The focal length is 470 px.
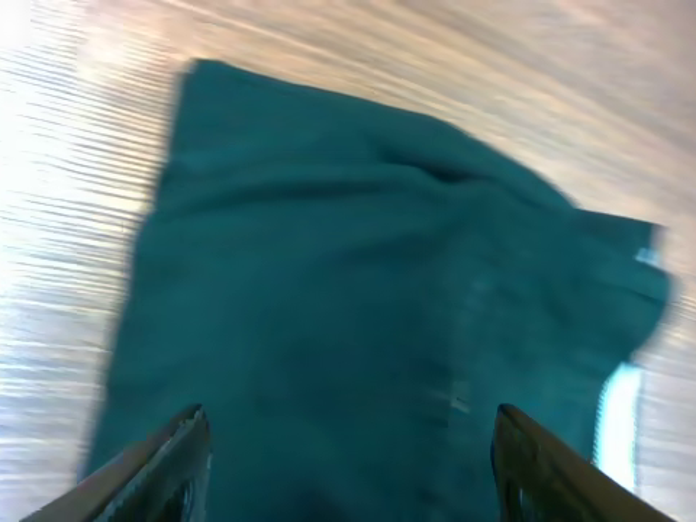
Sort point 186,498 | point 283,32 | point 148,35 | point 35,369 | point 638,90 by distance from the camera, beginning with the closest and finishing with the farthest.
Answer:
point 186,498, point 35,369, point 148,35, point 283,32, point 638,90

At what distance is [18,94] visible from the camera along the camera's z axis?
18.2cm

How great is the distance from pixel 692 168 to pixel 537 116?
6.58 inches

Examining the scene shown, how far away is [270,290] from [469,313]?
11.3 cm

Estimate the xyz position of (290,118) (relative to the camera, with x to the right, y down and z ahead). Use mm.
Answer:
(-27, -69, 227)

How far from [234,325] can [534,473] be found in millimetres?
156

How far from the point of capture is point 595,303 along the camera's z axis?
0.978ft

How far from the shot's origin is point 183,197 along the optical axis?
0.670 feet

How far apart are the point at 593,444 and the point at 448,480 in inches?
4.51

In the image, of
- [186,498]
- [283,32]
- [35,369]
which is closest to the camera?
[186,498]

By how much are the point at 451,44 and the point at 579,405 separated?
0.234 meters

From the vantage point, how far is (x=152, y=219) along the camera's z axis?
19.8cm

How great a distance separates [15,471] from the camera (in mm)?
172

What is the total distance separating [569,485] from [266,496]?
0.173m

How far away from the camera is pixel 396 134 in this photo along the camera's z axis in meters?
0.248

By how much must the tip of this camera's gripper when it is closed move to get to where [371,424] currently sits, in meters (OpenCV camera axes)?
(0.011, 0.046, 0.136)

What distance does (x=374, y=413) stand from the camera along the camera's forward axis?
0.232m

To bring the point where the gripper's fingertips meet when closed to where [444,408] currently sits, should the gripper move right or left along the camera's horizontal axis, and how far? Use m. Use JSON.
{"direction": "right", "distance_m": 0.051}

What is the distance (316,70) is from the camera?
235 mm

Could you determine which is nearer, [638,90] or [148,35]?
[148,35]

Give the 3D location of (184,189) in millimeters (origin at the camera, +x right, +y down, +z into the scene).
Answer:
(-70, -31, 205)

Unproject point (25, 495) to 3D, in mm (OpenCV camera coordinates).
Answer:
(-118, 86, 173)

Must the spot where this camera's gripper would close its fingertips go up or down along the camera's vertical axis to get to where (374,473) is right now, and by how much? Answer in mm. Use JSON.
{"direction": "down", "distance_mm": 70}

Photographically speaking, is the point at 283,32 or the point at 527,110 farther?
the point at 527,110

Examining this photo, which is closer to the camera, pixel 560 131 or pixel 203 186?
pixel 203 186

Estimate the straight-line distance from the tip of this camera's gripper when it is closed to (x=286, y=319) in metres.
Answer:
0.127

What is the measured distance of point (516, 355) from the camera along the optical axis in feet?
0.893
